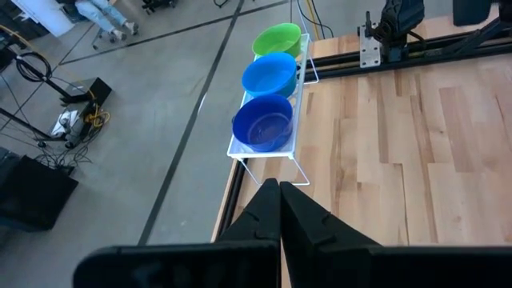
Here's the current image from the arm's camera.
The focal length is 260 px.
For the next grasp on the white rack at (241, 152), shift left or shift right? Left
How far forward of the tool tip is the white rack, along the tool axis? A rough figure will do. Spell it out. Thirty-seven centimetres
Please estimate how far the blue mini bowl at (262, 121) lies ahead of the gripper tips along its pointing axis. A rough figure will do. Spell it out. Forty-three centimetres
